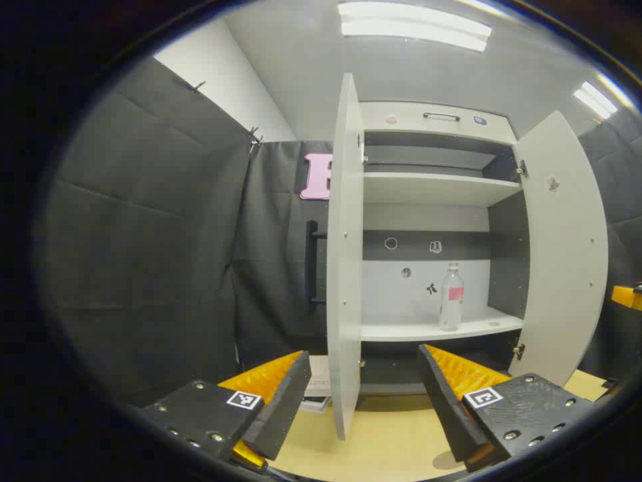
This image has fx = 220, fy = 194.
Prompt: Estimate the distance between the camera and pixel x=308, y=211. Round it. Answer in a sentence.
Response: From the lens, pixel x=308, y=211 is about 110 cm away.

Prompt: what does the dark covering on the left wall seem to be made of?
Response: it looks like black fabric.

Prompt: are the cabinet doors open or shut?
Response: both wide open

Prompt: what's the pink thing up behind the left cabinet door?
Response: it's a pink letter shape, partly hidden by the door.

